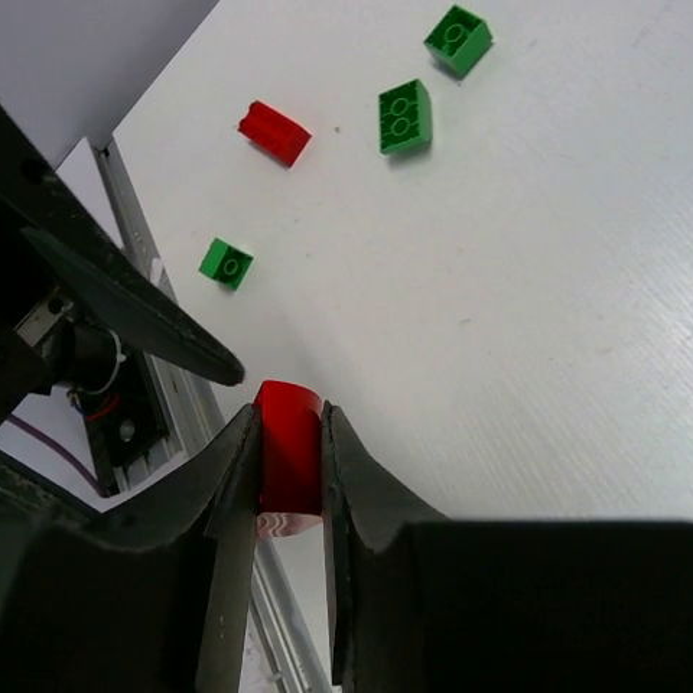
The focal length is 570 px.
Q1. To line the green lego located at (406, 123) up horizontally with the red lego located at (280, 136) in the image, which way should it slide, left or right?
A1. left

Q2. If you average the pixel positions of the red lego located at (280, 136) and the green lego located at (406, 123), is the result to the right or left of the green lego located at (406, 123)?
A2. left

